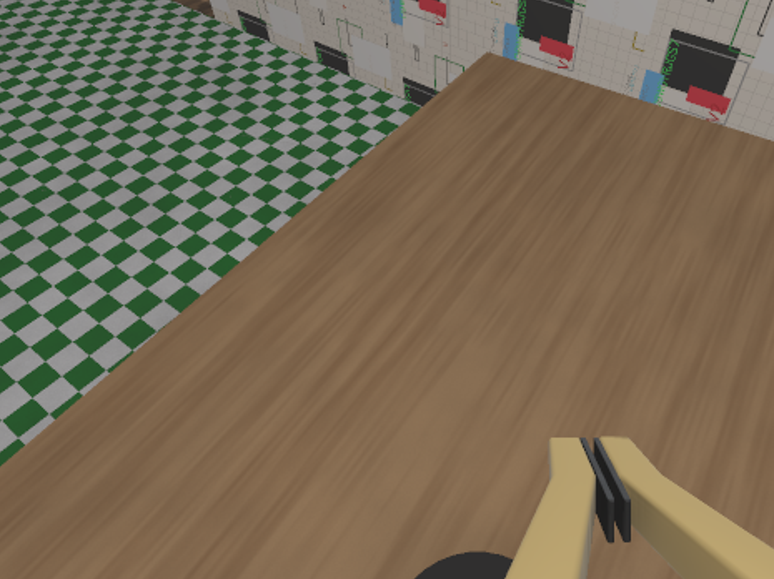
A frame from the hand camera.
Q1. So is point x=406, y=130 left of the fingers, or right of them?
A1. left

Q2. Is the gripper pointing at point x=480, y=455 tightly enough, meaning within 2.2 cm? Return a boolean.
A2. false

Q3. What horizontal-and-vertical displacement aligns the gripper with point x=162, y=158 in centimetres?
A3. 24.0 cm left and 9.1 cm up

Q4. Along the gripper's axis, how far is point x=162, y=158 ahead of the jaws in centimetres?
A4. 25.6 cm

